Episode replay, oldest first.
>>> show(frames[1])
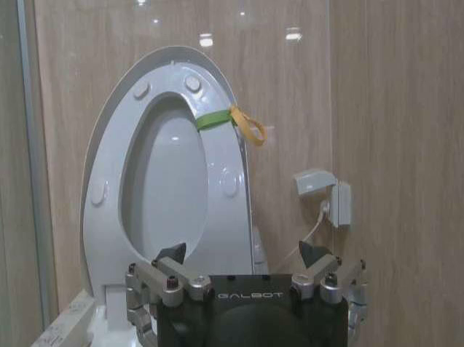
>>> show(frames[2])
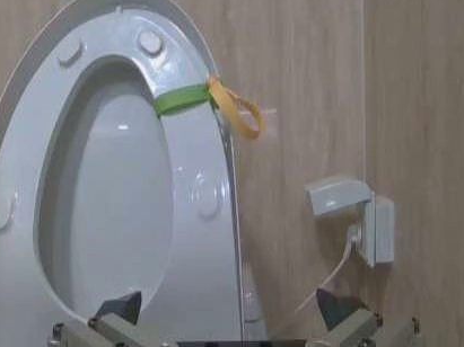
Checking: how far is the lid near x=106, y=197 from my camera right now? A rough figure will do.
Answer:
Roughly 57 cm
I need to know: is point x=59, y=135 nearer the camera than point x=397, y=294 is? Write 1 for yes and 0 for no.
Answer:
1
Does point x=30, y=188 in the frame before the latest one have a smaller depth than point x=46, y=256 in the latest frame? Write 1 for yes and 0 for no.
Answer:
0
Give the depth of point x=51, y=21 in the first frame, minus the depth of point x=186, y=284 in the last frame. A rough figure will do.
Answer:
41 cm
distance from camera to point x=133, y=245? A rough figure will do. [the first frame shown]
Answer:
Roughly 55 cm
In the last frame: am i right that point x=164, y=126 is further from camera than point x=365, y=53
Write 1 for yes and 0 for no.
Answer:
0
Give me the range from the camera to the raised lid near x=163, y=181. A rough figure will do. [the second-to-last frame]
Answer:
Roughly 58 cm
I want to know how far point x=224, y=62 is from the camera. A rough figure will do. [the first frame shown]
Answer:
Roughly 85 cm
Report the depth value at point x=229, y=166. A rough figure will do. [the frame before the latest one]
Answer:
Roughly 51 cm
